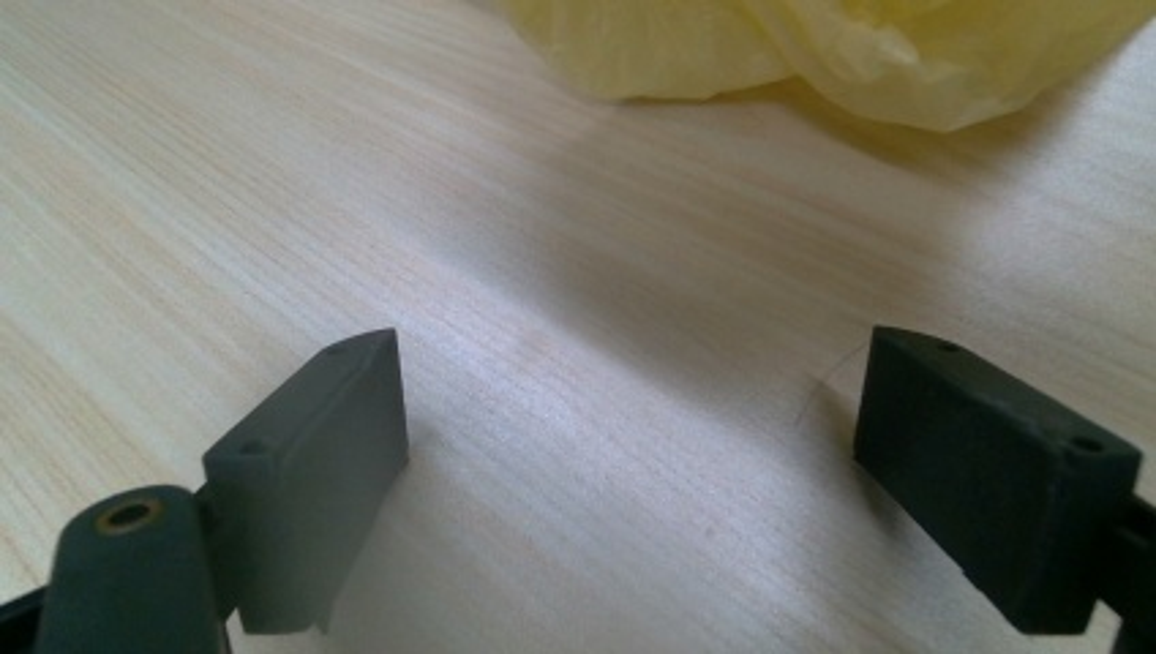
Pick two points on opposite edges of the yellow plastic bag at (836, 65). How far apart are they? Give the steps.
Real span ≈ 12.3 cm
Edges: (554, 65), (1083, 65)
Span in the image = 1083 − 554 = 529 px
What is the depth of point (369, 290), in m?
0.120
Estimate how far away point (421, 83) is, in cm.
14.9
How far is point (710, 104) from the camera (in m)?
0.145
